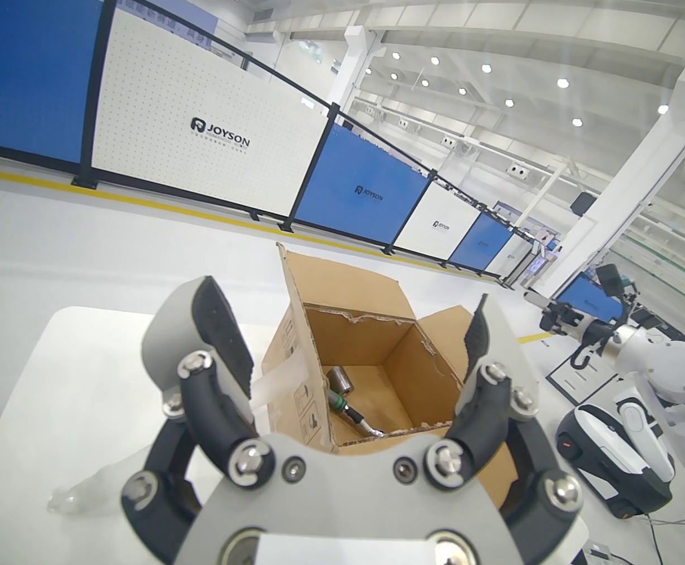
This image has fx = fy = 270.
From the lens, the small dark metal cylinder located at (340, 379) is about 0.53 m away.
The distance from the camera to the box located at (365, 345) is 0.59 m.
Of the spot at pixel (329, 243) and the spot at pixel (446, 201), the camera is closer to the spot at pixel (329, 243).
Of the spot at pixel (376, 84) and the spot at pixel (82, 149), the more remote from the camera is the spot at pixel (376, 84).
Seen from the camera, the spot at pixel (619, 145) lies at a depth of 5.82 m.
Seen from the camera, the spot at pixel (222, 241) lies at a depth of 1.94 m.
